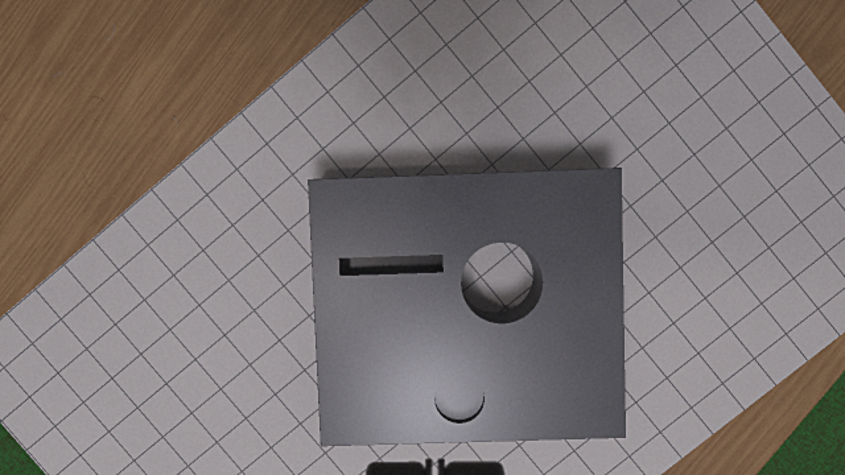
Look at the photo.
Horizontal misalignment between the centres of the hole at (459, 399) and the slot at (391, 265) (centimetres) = 7.5
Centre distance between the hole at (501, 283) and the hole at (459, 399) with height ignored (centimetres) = 6.2
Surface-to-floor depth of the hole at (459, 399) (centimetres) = 0.5
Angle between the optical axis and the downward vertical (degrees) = 4
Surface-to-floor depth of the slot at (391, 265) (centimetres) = 1.7
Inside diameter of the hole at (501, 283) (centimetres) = 4.0
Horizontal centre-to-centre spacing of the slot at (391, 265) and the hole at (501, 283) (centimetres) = 5.5
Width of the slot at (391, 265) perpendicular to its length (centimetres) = 0.9
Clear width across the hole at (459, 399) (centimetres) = 2.5
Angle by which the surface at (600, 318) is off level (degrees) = 0
